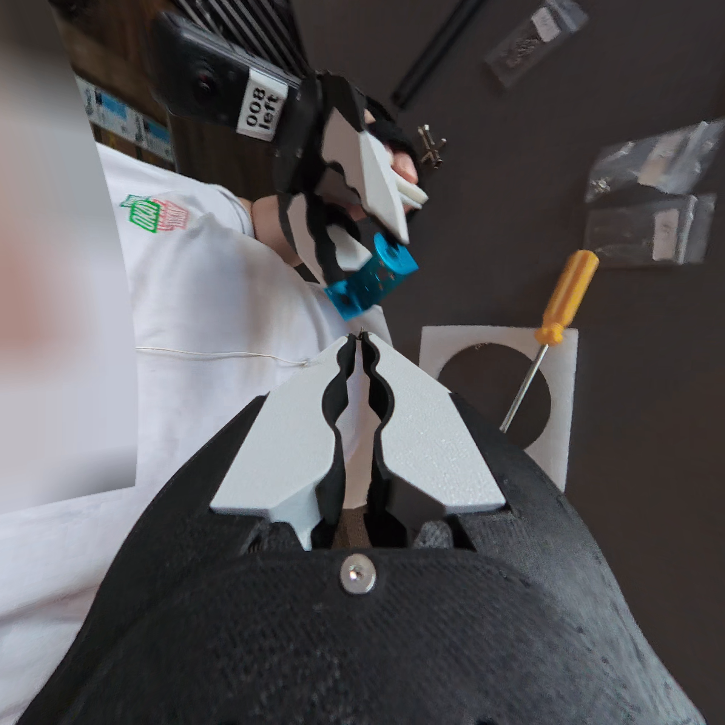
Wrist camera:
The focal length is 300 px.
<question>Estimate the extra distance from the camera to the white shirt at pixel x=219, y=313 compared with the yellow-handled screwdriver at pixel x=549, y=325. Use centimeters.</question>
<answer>Approx. 7.0 cm</answer>
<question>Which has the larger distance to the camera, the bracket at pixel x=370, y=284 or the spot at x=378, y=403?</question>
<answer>The bracket at pixel x=370, y=284</answer>
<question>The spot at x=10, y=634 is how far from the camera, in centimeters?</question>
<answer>Approx. 18.9 cm</answer>
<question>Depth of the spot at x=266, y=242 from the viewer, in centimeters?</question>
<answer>Approx. 38.6 cm</answer>
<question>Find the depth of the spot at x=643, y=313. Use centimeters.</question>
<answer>Approx. 20.5 cm</answer>
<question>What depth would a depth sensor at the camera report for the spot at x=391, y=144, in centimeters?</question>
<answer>Approx. 18.6 cm</answer>
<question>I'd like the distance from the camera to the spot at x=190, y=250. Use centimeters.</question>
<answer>Approx. 28.8 cm</answer>
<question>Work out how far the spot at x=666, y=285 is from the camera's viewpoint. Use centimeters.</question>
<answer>Approx. 19.9 cm</answer>
